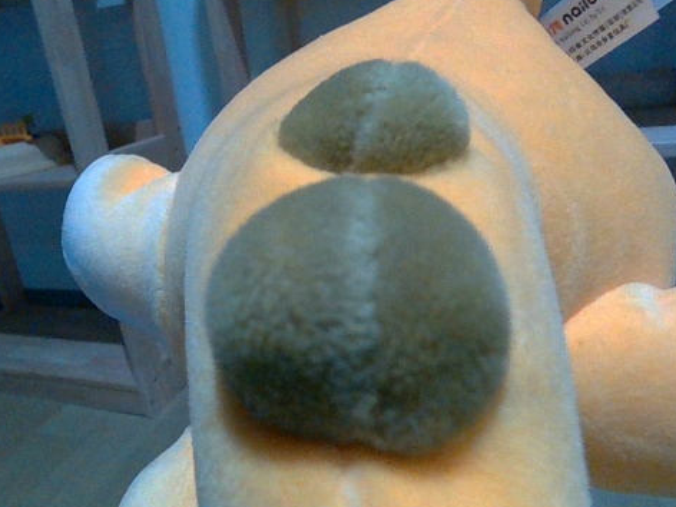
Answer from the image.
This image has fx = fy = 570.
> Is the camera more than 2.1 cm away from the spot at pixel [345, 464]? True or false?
true
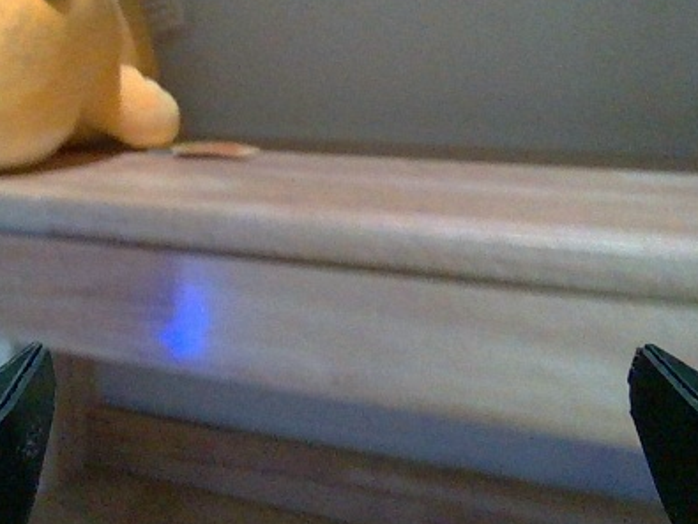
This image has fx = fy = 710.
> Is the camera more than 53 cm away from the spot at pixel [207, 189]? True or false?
false
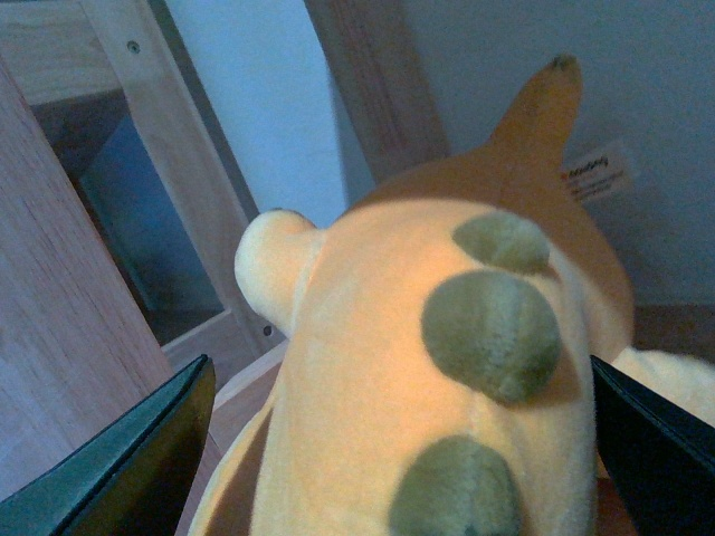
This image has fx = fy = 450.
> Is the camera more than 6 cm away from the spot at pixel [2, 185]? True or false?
true
